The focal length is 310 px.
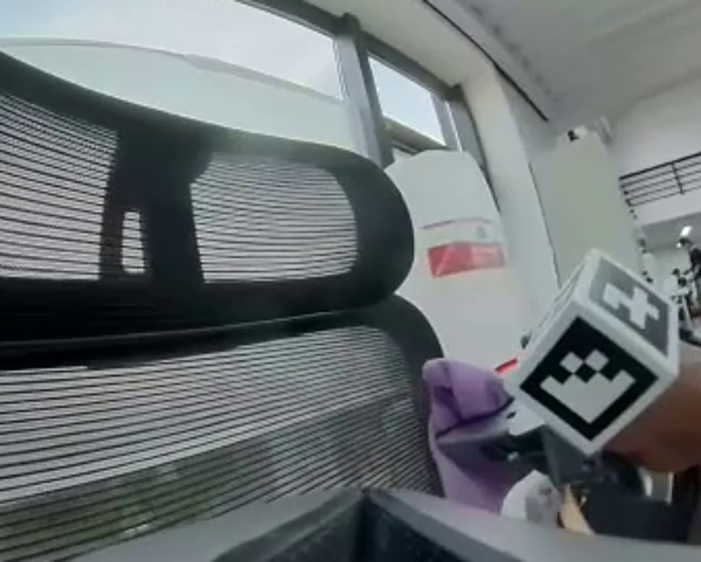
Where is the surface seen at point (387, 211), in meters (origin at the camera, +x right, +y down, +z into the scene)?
(0.032, -0.061, 0.272)

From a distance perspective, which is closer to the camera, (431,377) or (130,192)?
(130,192)

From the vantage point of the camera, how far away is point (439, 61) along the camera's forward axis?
1732 mm

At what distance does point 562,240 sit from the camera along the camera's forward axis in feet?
4.763

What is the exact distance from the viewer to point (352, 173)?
0.269 metres

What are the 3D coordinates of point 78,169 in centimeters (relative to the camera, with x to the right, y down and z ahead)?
(-16.8, -7.5, 15.8)

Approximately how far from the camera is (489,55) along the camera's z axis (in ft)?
5.869

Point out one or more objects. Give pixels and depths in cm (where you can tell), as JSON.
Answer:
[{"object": "cloth", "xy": [454, 390], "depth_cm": 23.1}, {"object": "backrest", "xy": [105, 442]}]

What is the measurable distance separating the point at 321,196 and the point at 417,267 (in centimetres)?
33.2

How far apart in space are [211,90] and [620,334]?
3.930ft

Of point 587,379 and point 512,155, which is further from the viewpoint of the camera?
point 512,155

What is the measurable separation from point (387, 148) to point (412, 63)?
953 mm

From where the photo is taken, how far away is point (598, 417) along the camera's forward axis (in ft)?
0.385

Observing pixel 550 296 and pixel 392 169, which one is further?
pixel 550 296

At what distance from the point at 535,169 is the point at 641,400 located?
6.043ft

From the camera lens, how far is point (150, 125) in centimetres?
19.0

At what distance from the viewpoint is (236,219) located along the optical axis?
226 mm

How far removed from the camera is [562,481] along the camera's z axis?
13.6cm
